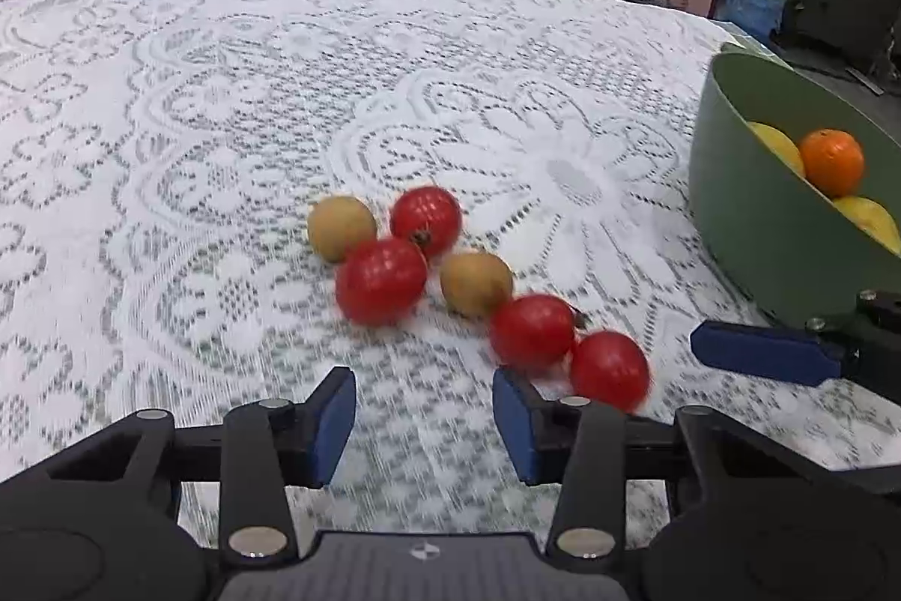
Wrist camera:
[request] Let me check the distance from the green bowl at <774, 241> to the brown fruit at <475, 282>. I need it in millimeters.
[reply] 137
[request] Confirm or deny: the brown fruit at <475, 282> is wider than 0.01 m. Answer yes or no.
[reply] yes
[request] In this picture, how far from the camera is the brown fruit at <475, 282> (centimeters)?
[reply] 20.1
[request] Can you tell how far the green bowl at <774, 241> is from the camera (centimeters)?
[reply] 21.2
